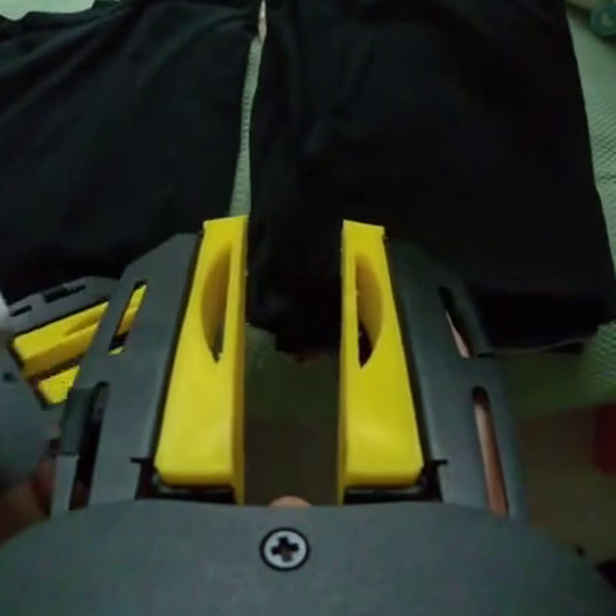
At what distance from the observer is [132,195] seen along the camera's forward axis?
313 mm

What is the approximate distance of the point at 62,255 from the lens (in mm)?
300

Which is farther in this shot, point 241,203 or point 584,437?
point 584,437

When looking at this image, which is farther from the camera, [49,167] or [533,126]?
[49,167]

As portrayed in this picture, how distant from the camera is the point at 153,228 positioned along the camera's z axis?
30.7 cm

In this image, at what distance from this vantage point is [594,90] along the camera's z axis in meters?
0.36

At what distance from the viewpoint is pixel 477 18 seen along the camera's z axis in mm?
246

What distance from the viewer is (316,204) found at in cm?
21.3

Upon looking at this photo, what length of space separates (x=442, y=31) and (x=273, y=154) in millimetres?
161

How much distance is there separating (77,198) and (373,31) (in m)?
0.28

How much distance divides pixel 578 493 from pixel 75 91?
43.51 inches

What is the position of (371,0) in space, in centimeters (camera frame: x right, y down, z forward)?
(5.2, -23.5, 25.7)

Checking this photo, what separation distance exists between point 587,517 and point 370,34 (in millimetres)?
994

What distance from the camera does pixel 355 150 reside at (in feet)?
0.73

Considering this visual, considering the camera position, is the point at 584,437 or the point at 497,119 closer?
the point at 497,119

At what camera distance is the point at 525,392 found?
324mm

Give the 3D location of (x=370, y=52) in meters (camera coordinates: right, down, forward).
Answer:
(0.046, -0.179, 0.251)

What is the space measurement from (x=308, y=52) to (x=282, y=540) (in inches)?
11.16

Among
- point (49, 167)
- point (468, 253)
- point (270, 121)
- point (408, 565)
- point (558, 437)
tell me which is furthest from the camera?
point (558, 437)

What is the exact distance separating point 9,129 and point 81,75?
0.10m

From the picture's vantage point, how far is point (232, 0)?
350 mm

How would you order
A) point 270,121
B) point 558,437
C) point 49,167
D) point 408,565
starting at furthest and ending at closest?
point 558,437, point 49,167, point 270,121, point 408,565

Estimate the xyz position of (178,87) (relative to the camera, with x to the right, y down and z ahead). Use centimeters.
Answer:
(-12.3, -20.3, 33.4)
